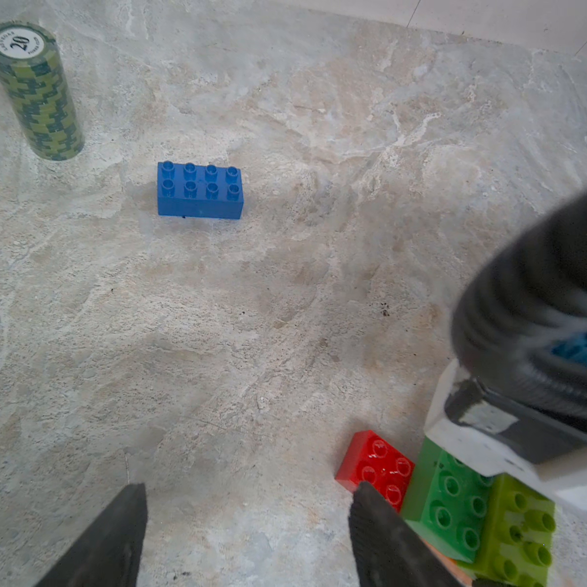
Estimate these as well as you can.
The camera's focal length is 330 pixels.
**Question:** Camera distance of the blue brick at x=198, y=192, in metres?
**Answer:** The z-distance from the camera to the blue brick at x=198, y=192 is 0.236 metres.

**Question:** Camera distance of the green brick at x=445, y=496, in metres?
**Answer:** The z-distance from the camera to the green brick at x=445, y=496 is 0.159 metres.

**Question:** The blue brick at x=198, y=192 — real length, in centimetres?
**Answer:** The estimate for the length of the blue brick at x=198, y=192 is 6.0 centimetres.

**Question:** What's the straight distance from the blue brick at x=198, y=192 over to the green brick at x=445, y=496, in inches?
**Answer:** The distance of the blue brick at x=198, y=192 from the green brick at x=445, y=496 is about 8.8 inches.

